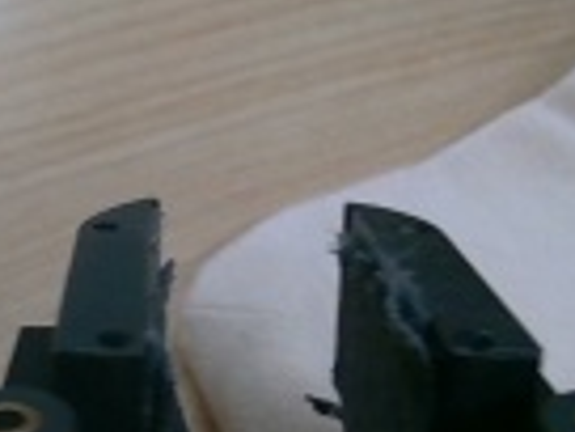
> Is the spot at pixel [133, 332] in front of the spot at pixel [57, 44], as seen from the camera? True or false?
True
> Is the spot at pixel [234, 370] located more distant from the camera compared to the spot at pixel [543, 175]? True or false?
False
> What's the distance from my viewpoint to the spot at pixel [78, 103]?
161 mm
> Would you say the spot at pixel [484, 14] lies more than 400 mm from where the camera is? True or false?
False
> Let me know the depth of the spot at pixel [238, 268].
131 mm
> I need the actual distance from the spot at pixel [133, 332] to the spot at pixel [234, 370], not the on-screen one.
46 mm
